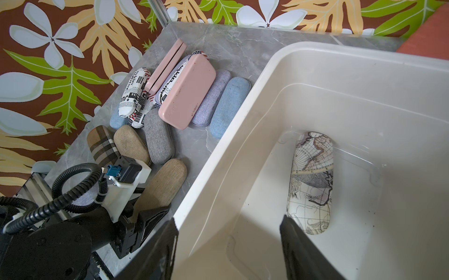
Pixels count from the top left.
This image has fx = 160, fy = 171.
Prompt: Looking at the image, is the tan woven case near 164,181 situated on the gripper's left or right?
a) left
b) right
Response: a

Prompt: How much further along its pointing direction must the tool tip go to reach the level of the tan woven case near 164,181?
a) 7.9 inches
b) 17.0 inches
c) 36.4 inches
Response: a

